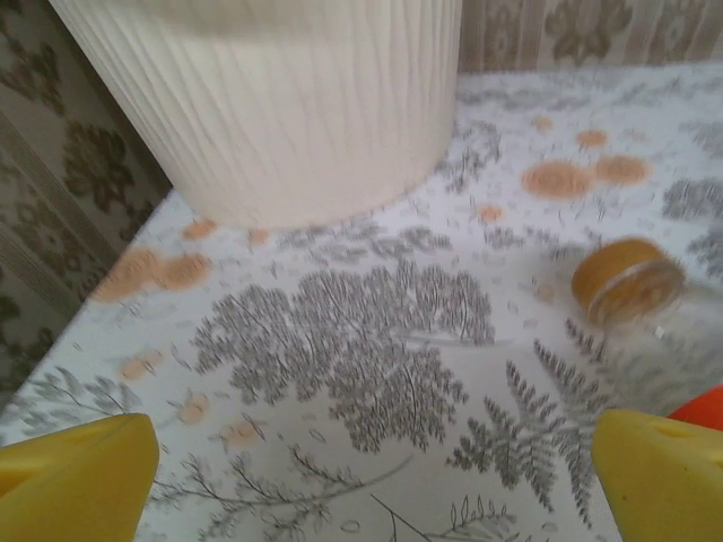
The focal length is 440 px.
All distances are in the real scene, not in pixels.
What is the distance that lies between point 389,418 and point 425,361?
1.25 inches

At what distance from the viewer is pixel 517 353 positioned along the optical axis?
0.202 meters

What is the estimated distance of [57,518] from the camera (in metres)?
0.066

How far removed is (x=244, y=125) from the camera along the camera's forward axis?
21.7 cm

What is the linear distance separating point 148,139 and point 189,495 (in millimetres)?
194

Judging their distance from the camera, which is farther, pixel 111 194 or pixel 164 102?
pixel 111 194

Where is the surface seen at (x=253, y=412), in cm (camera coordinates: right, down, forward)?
(-5.1, 6.5, 20.1)

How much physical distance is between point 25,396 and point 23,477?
198mm

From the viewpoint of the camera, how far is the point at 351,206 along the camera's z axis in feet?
0.892

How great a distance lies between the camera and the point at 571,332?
0.205m

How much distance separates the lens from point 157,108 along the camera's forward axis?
0.731ft

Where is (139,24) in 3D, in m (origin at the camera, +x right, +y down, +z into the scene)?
(-0.095, -0.104, 0.184)

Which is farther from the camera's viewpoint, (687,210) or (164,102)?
(687,210)

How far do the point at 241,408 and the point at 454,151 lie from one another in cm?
22.3

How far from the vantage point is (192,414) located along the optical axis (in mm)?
205

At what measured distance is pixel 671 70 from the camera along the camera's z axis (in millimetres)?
348

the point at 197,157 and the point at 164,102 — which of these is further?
the point at 197,157
